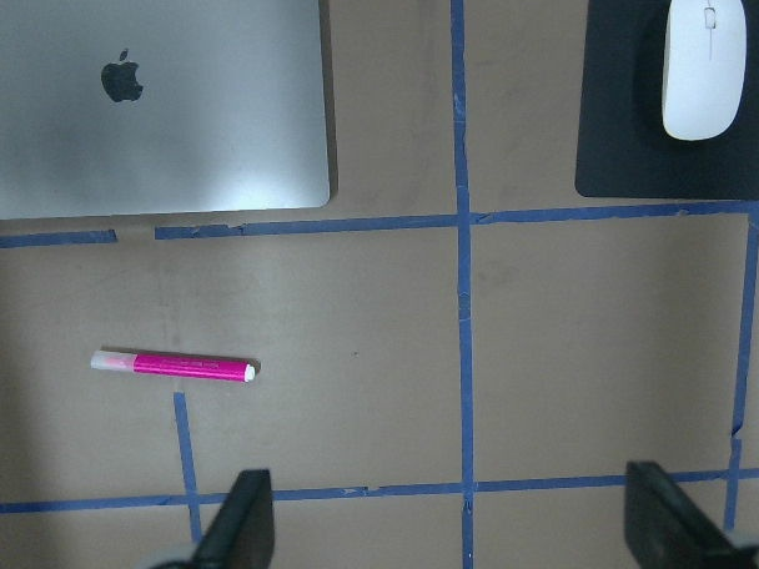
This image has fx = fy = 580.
- Could you work out the full three-part move from my fingertips to the mouse near <705, 25>?
- right by 8.2 inches, then up by 8.1 inches, then forward by 11.3 inches
